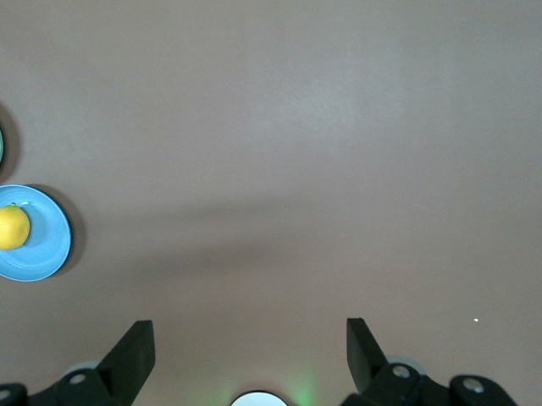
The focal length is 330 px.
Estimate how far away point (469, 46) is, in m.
0.584
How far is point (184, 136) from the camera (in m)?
0.624
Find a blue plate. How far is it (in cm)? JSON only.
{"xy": [42, 255], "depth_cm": 66.3}
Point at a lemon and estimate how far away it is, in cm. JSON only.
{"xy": [13, 219], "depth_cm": 60.8}
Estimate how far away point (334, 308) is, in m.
0.675
